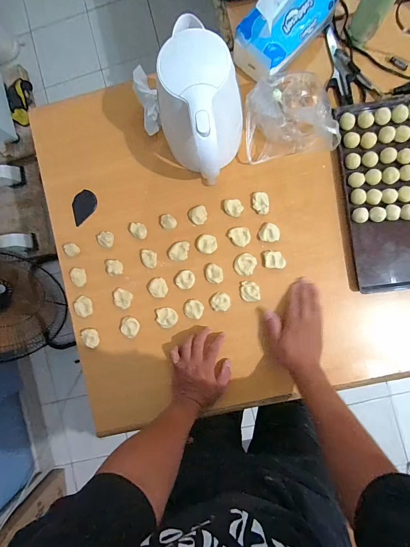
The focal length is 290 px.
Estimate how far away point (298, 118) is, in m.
0.534
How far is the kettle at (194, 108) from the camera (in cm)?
49.6
